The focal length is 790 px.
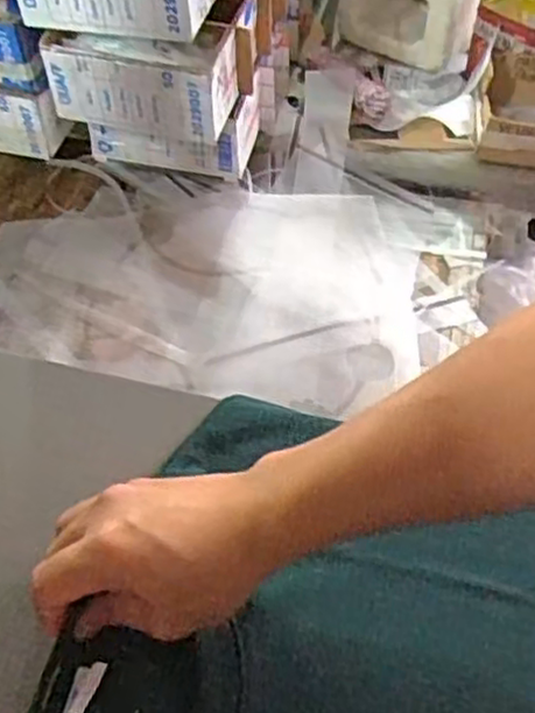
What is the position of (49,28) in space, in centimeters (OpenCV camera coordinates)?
(-18.6, -27.9, 65.3)

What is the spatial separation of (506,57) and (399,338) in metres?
0.327

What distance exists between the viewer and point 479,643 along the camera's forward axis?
1.467 ft

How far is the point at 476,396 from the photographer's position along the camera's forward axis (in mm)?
355

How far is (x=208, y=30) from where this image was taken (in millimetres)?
666

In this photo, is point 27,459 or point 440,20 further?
point 440,20

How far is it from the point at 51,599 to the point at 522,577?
10.07 inches

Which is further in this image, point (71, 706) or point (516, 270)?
point (516, 270)

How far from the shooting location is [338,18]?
2.928ft

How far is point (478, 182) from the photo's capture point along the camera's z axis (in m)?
0.791

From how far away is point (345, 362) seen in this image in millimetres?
689

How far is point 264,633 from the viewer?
447 mm

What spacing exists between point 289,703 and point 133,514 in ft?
0.448

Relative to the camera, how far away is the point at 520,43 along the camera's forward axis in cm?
79.5

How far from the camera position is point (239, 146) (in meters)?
0.749

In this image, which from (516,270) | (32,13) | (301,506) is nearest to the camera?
(301,506)

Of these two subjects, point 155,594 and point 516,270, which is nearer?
point 155,594

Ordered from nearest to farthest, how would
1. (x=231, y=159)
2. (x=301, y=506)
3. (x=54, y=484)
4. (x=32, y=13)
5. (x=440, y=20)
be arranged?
(x=301, y=506) → (x=54, y=484) → (x=32, y=13) → (x=231, y=159) → (x=440, y=20)

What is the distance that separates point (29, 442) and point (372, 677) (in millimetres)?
249

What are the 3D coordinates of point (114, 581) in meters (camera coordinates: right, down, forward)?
(-0.072, 0.106, 0.391)

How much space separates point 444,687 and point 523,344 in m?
0.205

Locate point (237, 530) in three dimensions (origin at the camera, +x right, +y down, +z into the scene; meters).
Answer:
(-0.014, 0.082, 0.386)

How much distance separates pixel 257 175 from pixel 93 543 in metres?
0.508
